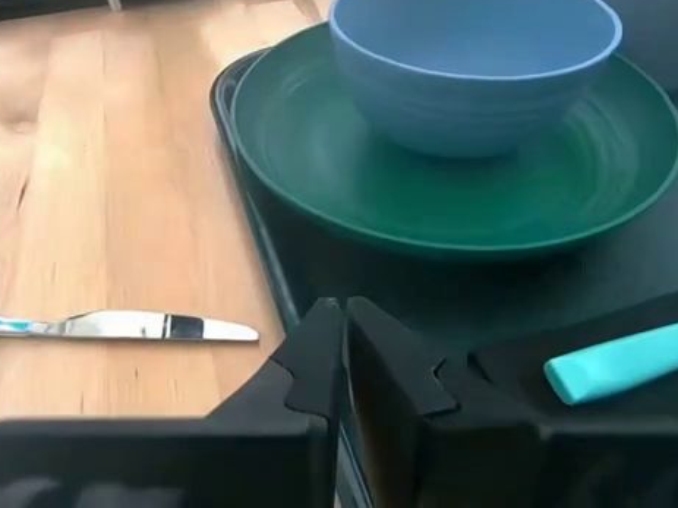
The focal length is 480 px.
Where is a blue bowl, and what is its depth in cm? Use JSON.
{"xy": [470, 56], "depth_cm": 31.3}
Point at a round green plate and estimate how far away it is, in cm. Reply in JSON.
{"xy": [508, 207], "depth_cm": 25.8}
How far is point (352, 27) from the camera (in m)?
0.282
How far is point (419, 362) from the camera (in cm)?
7.6
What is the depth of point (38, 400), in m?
0.202
